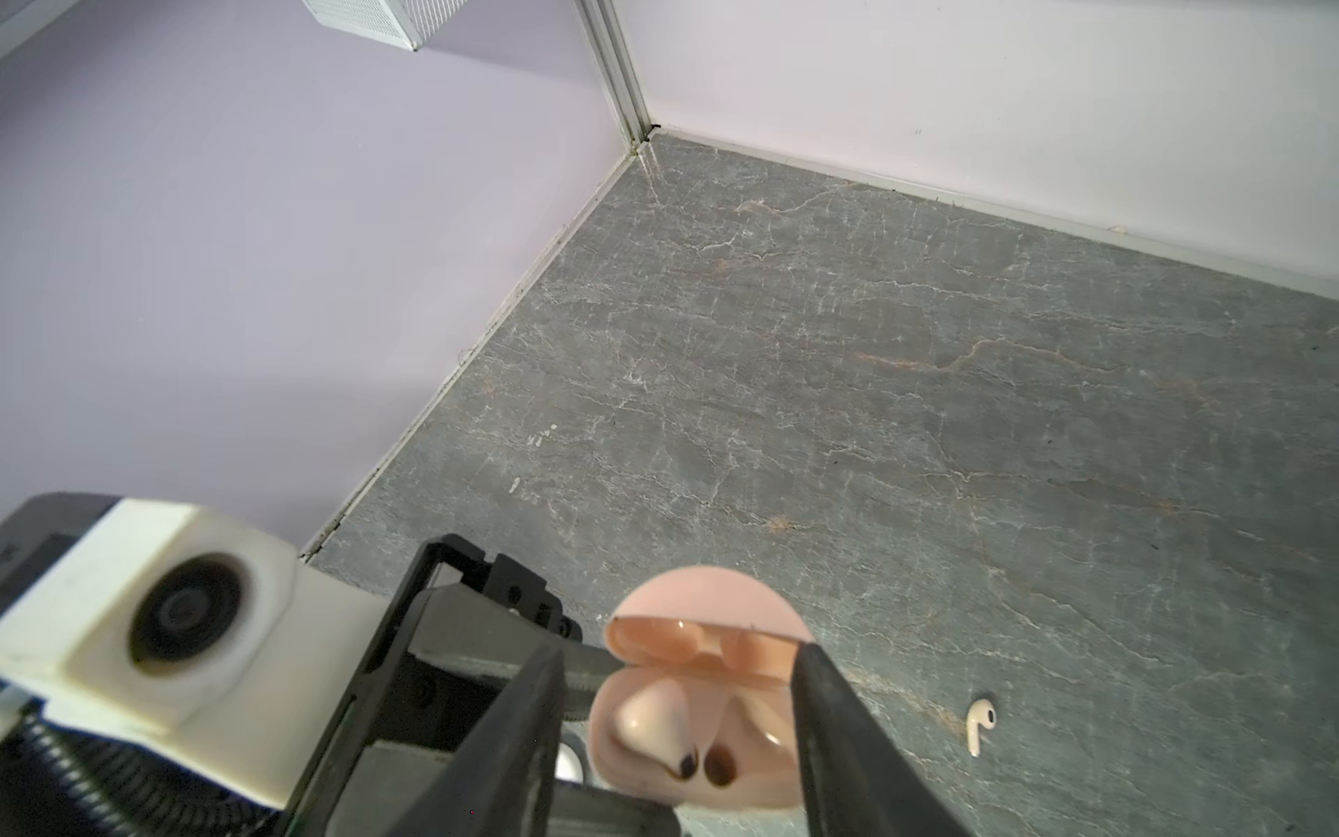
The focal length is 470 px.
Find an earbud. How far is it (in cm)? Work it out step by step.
Location: (653, 727)
Opposite edges: (617, 739), (690, 725)
Apparent size = √((690 - 617)² + (739 - 725)²) = 74 px
Real size ≈ 1.5 cm
Distance = focal length × real size / apparent size = 470 × 1.5 / 74 = 9.5 cm
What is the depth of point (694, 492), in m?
0.43
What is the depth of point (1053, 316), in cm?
41.0
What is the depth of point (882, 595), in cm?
35.7
